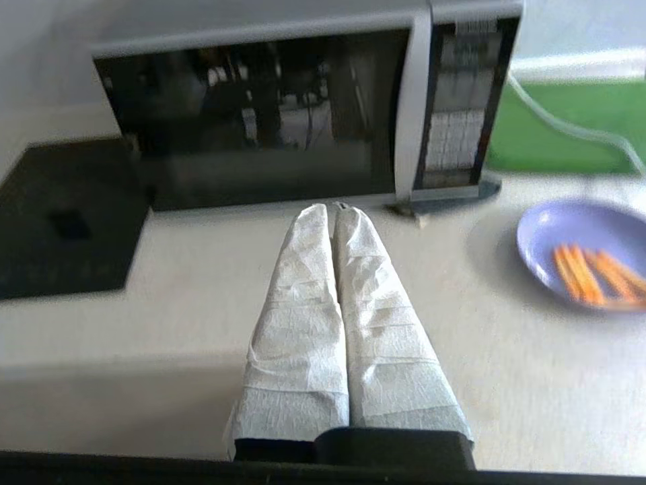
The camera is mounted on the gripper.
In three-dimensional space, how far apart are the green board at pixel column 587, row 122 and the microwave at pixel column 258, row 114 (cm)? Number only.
60.1
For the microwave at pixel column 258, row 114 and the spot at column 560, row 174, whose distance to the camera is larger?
spot at column 560, row 174
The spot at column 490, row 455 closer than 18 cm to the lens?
no
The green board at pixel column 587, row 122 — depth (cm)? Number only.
79.8
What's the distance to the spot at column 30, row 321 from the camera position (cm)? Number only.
54.3
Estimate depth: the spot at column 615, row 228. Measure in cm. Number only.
61.9
